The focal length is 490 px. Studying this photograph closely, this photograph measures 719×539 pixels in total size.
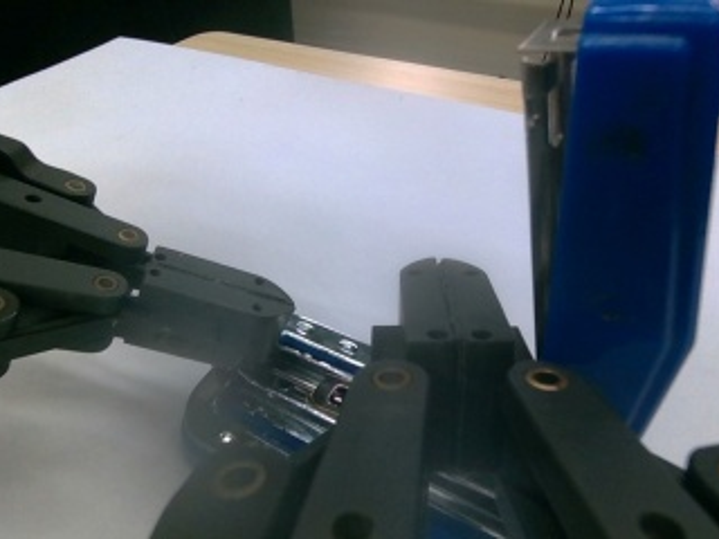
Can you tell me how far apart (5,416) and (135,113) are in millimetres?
225

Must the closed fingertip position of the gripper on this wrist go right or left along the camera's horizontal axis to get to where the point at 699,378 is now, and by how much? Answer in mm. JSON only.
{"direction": "right", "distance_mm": 101}

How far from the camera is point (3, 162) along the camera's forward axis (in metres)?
0.13

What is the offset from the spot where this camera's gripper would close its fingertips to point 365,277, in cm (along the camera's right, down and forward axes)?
(-1.4, -0.3, 9.6)

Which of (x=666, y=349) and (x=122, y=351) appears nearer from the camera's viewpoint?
(x=666, y=349)

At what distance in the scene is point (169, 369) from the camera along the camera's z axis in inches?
7.09

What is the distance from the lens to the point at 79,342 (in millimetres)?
117

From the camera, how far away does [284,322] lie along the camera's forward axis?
0.14 meters

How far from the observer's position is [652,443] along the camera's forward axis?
0.14 metres

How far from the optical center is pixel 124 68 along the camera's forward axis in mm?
394

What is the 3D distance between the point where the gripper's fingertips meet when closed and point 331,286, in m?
0.10

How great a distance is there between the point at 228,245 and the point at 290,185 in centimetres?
5.2

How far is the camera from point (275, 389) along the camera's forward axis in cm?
14.6

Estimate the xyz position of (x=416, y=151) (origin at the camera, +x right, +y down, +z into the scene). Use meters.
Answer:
(0.033, -0.067, 0.277)

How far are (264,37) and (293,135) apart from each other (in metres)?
0.92

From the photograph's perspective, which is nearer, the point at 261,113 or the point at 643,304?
the point at 643,304

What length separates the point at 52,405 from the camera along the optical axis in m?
0.17

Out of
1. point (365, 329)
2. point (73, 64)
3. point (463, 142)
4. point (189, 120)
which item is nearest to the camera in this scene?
point (365, 329)

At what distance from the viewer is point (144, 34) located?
840 mm

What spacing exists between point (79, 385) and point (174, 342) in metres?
0.07

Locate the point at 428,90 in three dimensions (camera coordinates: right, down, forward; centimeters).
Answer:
(5.4, -13.9, 37.7)

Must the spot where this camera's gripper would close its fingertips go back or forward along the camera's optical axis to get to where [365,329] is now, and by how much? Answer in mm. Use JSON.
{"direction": "forward", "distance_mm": 75}

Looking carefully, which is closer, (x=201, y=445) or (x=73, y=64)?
(x=201, y=445)

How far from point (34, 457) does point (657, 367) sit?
0.582 feet

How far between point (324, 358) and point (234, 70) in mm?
298

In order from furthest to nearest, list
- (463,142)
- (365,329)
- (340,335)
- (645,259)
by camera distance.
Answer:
(463,142) > (365,329) > (340,335) > (645,259)

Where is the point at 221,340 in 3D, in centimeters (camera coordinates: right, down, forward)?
(-3.7, 1.9, 13.5)
